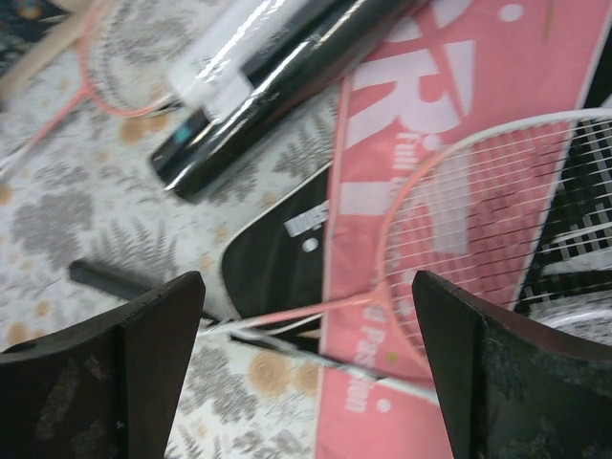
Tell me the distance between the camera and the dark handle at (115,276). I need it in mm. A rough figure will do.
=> 396 millimeters.
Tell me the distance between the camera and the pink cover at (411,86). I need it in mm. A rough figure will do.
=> 307 millimeters.
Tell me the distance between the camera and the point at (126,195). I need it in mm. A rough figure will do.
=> 436 millimeters.
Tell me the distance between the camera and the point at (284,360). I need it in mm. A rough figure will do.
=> 338 millimeters.
